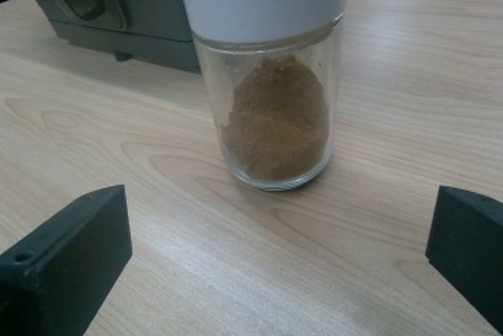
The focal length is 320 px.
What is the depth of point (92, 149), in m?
0.204
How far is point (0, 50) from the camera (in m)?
0.364
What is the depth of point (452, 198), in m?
0.083
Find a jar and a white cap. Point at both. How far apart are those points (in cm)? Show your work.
Jar: at (268, 47), depth ≈ 9.9 cm
White cap: at (227, 21), depth ≈ 9.5 cm
Offset across the image ≈ 1.4 cm
Depth offset = 9.9 − 9.5 = 0.4 cm
Distance = √(offset across the image² + depth offset²) = √(1.4² + 0.4²) = 1.5 cm
